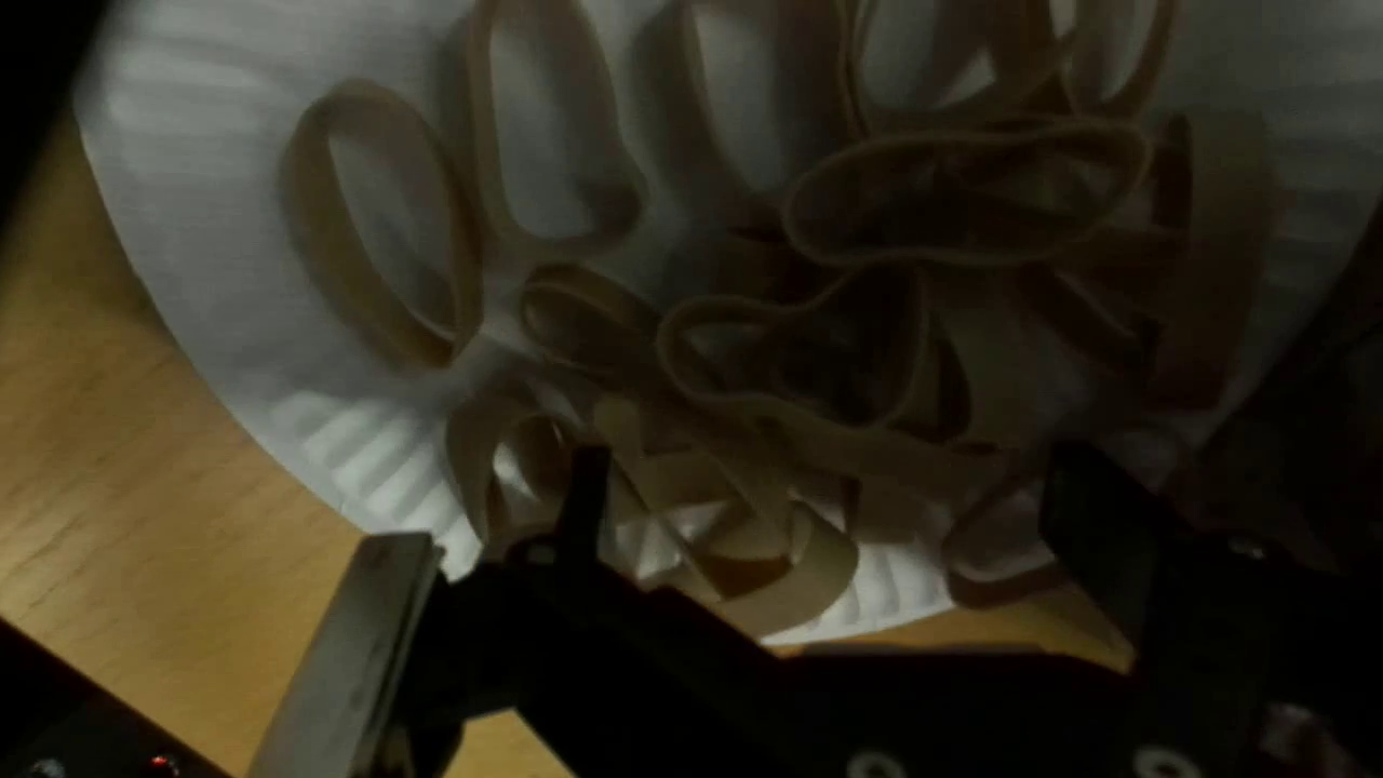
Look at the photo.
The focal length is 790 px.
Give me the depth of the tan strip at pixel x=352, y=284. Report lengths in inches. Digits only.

6

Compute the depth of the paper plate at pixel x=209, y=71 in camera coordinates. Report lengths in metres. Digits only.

0.14

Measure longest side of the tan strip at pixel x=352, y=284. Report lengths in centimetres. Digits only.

6

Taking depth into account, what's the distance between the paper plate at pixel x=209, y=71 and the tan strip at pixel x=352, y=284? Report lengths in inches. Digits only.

2

